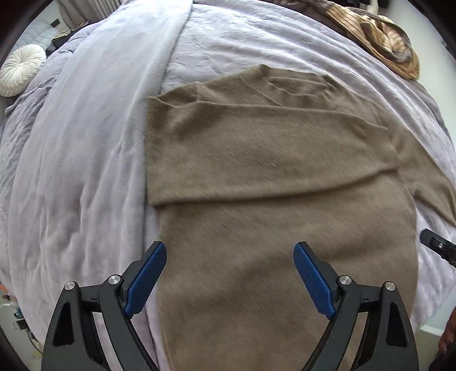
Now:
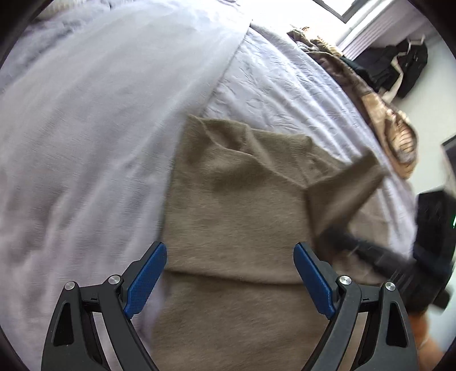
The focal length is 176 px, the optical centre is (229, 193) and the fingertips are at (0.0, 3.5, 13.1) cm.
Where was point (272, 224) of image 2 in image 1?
[236, 146]
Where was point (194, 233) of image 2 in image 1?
[167, 173]
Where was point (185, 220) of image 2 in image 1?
[160, 166]
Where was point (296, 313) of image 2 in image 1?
[286, 229]
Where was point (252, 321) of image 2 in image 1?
[236, 240]
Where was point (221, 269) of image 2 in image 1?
[193, 195]
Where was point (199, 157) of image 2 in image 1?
[163, 120]
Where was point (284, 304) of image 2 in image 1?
[268, 219]
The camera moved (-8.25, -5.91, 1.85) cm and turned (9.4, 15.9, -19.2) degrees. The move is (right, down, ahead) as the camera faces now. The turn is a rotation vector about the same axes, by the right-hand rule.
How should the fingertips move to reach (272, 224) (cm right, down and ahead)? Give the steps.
Match in image 1: (236, 146)
Lens distortion: small
Corrected for the turn = (236, 146) rotated by (-9.4, -15.9, 19.2) degrees = (198, 172)
Disparity in x = 198 − 272 = -74 px
Pixels from centre = 198 − 229 = -31 px
Depth = (focal length × move right − pixels from centre × move ahead) ÷ disparity = (176 × (-8.25) − (-31) × 1.85) ÷ (-74) = (-1452 − (-57.35)) ÷ (-74) = -1394.65 ÷ (-74) = 18.8 cm
Right of the camera ≈ 4.8 cm
Down from the camera ≈ 3.4 cm
From the fingertips = (right, down, depth) − fingertips = (4.8, 3.4, 18.8) − (0.0, 3.5, 13.1) = (4.8, -0.1, 5.7) cm
Between the fingers? no
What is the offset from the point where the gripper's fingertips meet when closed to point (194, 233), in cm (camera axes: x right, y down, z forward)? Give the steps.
Match in image 1: (167, 173)
Lens distortion: small
Corrected for the turn = (167, 173) rotated by (-9.4, -15.9, 19.2) degrees = (114, 170)
Disparity in x = 114 − 194 = -80 px
Pixels from centre = 114 − 229 = -115 px
Depth = (focal length × move right − pixels from centre × move ahead) ÷ disparity = (176 × (-8.25) − (-115) × 1.85) ÷ (-80) = (-1452 − (-212.75)) ÷ (-80) = -1239.25 ÷ (-80) = 15.5 cm
Right of the camera = (x − centre x) × depth ÷ focal length = (194 − 229) × 15.5 ÷ 176 = -3.1 cm
Down from the camera = (y − centre y) × depth ÷ focal length = (233 − 193) × 15.5 ÷ 176 = 3.5 cm
From the fingertips = (right, down, depth) − fingertips = (-3.1, 3.5, 15.5) − (0.0, 3.5, 13.1) = (-3.1, 0.0, 2.4) cm
Between the fingers? no
